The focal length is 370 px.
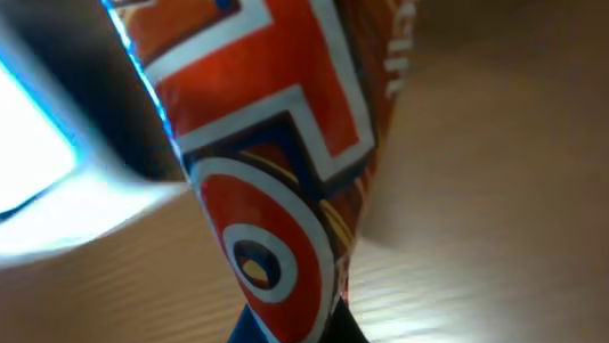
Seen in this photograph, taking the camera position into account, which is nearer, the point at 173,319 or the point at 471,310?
the point at 471,310

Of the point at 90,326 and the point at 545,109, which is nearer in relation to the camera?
the point at 545,109

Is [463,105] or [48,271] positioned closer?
[463,105]

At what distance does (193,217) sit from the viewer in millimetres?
224

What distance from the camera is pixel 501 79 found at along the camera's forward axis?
16.9 cm

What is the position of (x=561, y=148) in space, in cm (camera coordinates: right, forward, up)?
(11.3, 16.7, 1.0)

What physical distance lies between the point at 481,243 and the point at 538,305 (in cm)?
3.8

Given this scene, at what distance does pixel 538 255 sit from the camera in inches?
6.90

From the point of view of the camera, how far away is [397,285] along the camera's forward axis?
0.195 meters

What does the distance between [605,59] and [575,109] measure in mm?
22

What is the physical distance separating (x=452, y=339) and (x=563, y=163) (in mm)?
100

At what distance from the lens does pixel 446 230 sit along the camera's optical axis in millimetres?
185

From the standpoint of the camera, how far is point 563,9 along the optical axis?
0.523ft

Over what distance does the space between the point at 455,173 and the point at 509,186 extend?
0.024m

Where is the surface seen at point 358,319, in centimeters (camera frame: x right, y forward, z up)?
(2.9, 20.4, -8.1)

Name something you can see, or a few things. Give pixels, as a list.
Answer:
- packet [266, 169]

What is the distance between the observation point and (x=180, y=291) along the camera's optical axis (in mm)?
234

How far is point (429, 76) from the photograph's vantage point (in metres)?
0.177
